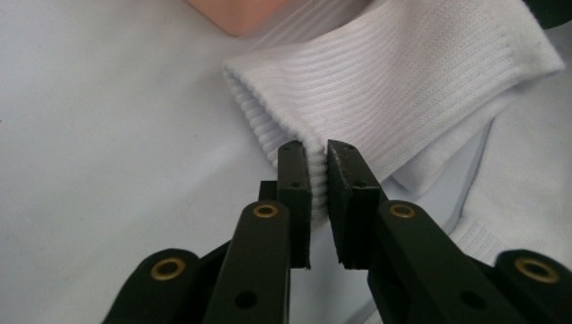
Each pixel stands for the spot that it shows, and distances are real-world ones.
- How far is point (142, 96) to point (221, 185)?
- 47 millimetres.
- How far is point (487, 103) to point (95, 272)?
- 130 millimetres.
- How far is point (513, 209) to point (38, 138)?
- 184 millimetres.
